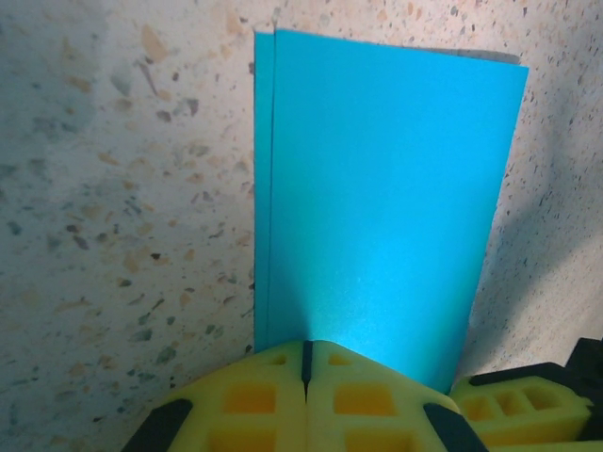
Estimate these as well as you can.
- Do you need to move left to be aligned with the cyan-blue paper sheet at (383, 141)?
= No
- In the gripper frame, where vertically is the cyan-blue paper sheet compared with the gripper's line of pointing (millimeters)? Roughly is fine. Positive means down.
= -51
- What is the forward (approach-axis) distance from the jaw tips to the cyan-blue paper sheet (millimeters)? Roughly is fine.
= 18
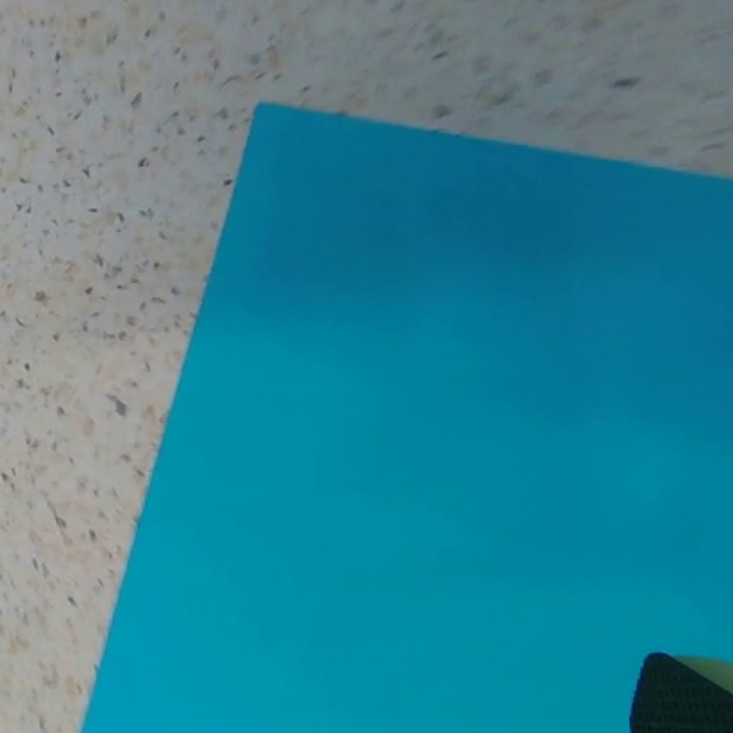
- Do you need to move left to be aligned with the cyan-blue paper sheet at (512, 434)?
= No
- What is the forward (approach-axis) distance from the jaw tips to the cyan-blue paper sheet (millimeters)? Roughly is fine.
= 78
